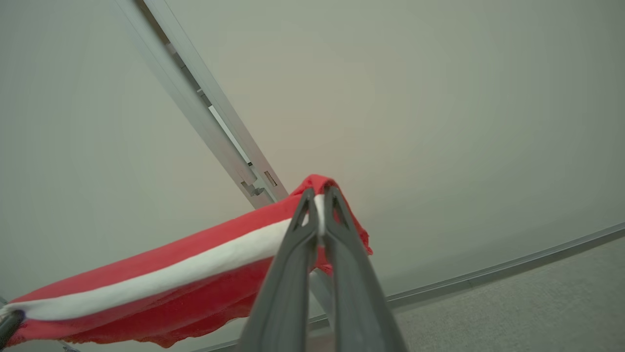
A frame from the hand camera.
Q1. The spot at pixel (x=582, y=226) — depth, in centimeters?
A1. 45.9

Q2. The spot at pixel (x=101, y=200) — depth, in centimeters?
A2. 51.5

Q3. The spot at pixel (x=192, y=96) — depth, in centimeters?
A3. 41.2

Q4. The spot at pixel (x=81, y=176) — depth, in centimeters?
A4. 49.3

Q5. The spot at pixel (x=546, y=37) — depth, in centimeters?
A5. 33.6

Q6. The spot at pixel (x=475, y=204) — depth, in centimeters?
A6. 45.7

